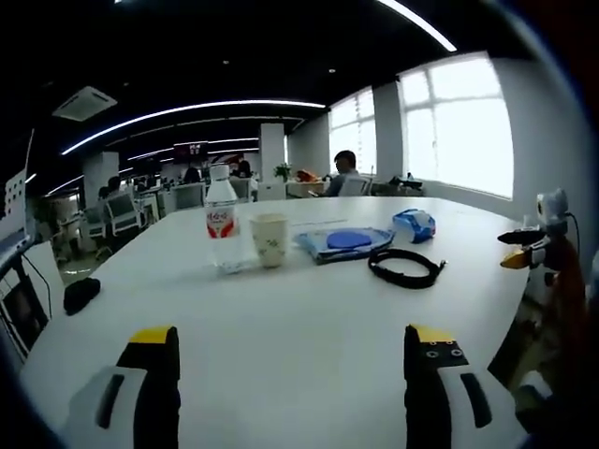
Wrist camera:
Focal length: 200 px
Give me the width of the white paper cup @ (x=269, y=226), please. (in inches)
2.2 inches
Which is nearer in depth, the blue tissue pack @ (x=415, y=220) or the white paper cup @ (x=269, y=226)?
The white paper cup
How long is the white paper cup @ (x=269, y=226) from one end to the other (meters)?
0.101 meters
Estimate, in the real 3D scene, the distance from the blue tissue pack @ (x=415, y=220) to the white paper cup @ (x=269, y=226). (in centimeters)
38.2 centimeters
